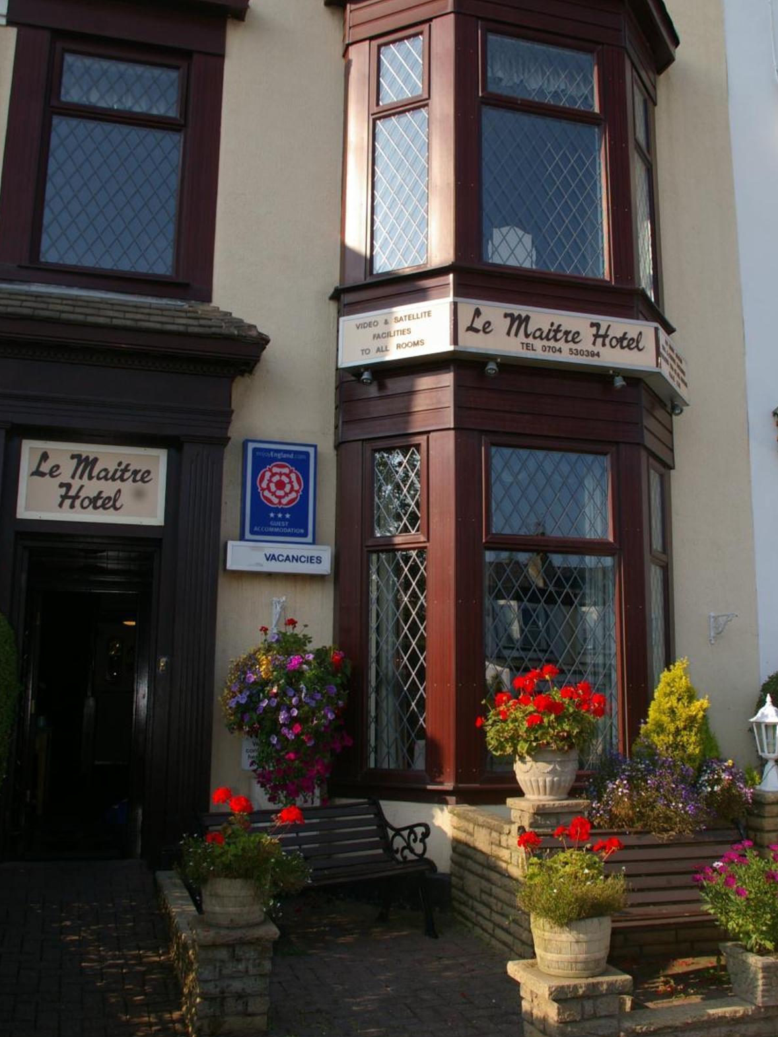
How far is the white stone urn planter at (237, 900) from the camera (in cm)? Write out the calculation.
Endpoints: (201, 903), (264, 903)
Real span ≈ 31.5 cm
Apparent span = 264 - 201 = 63 px
Focal length ≈ 1030 px
Depth = focal length · real span / apparent span = 1030 · 31.5 / 63 = 515.0 cm
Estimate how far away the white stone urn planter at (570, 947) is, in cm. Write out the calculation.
Endpoints: (533, 946), (610, 946)
Real span ≈ 34.0 cm
Apparent span = 610 - 533 = 77 px
Depth = focal length · real span / apparent span = 1030 · 34.0 / 77 = 454.8 cm
